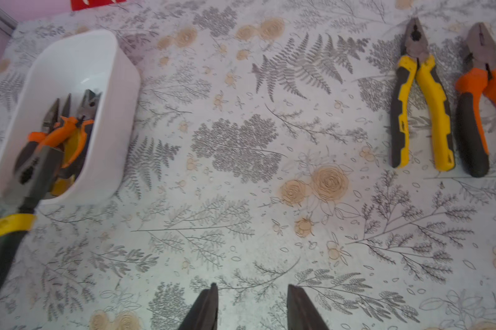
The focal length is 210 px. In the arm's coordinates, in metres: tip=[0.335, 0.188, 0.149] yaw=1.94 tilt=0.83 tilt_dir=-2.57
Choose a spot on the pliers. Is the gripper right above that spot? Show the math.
Pliers: at (489, 79)
Going straight down, the gripper lands at: (278, 279)
Gap right in the image ≈ 0.224 m
Gap up in the image ≈ 0.182 m
Image right, in the arm's axes = (cos(yaw), sin(yaw)) = (cos(1.94), sin(1.94)) = (-0.361, 0.933)
Image up, in the arm's axes = (-sin(yaw), cos(yaw)) = (-0.933, -0.361)
Move = gap right * image right + gap up * image up = 0.224 * (-0.361, 0.933) + 0.182 * (-0.933, -0.361) = (-0.251, 0.143) m
Target = tip + move = (0.335, 0.188) + (-0.251, 0.143) = (0.084, 0.331) m
Distance to move = sqrt((-0.251)^2 + 0.143^2) = 0.289 m
Lined up (within 0.02 m)? 0.289 >= 0.02, so no
